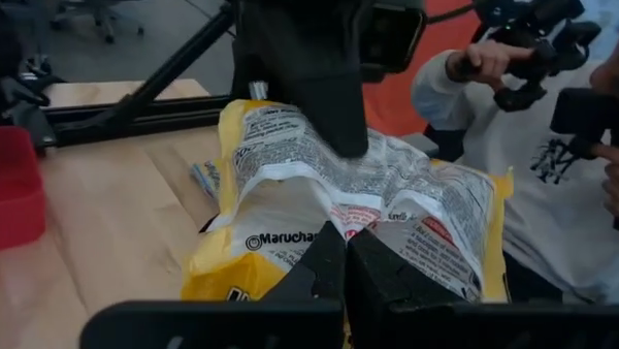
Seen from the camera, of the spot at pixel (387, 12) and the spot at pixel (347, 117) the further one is the spot at pixel (387, 12).
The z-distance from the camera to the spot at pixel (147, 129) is 55 centimeters.
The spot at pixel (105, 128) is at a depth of 50 centimeters.
